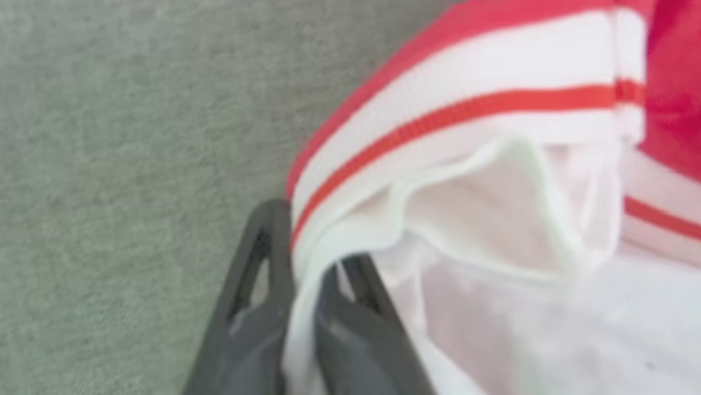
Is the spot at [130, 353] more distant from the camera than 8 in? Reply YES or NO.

NO

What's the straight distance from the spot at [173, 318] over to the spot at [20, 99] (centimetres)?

Approximately 6.0 cm

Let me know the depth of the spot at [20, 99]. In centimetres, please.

Approximately 13.5 cm

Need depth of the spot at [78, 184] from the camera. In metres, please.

Approximately 0.139 m

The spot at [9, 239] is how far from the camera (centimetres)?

Approximately 13.7 cm

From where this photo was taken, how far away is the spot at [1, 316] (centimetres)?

Approximately 13.9 cm

